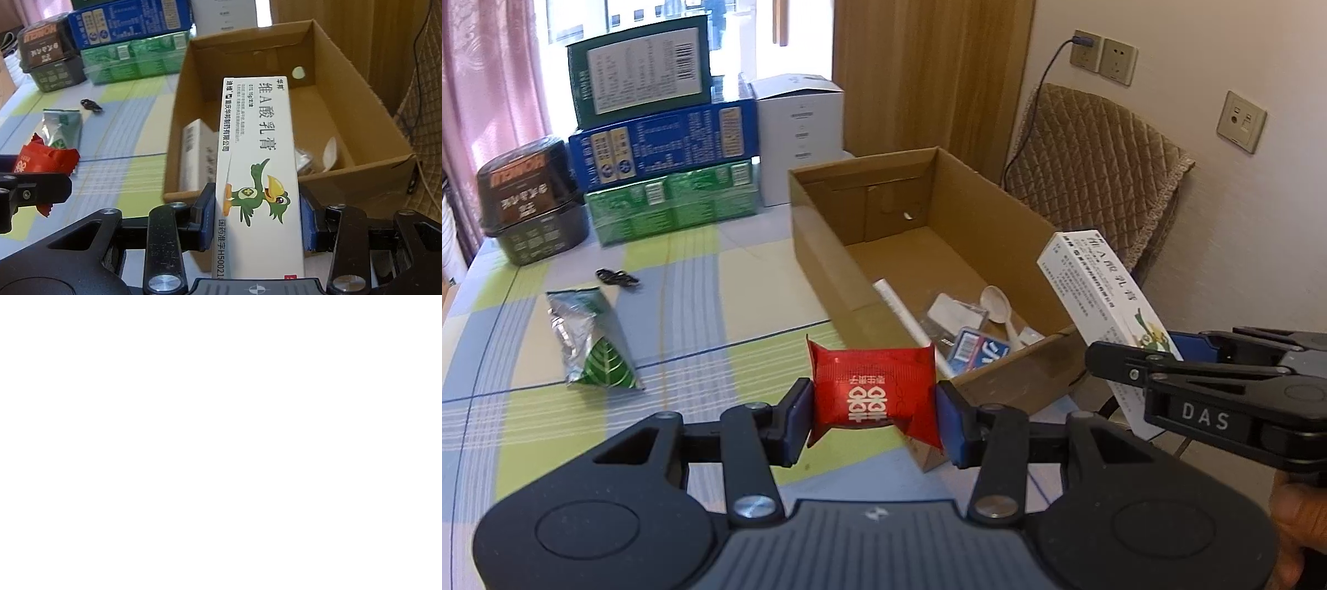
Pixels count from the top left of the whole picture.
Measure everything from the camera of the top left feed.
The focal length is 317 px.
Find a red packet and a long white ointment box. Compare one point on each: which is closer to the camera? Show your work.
Red packet: pixel (42, 160), depth ≈ 16.5 cm
Long white ointment box: pixel (257, 145), depth ≈ 14.4 cm
Comparison: 14.4 < 16.5
Answer: long white ointment box
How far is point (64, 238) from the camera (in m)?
0.068
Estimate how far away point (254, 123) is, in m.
0.153
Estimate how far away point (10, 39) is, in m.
1.288
